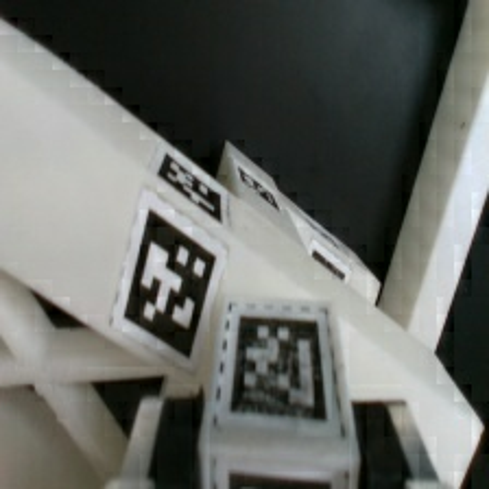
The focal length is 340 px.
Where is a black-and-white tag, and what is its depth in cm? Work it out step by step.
Pixel: (169, 287)
Edge pixels: (125, 268), (214, 290)
Apparent size = √((214 − 125)² + (290 − 268)²) = 92 px
Real size ≈ 2.7 cm
Depth = focal length × real size / apparent size = 340 × 2.7 / 92 = 10.0 cm
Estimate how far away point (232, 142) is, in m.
0.19
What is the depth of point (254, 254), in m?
0.11
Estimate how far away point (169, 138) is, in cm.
18.8
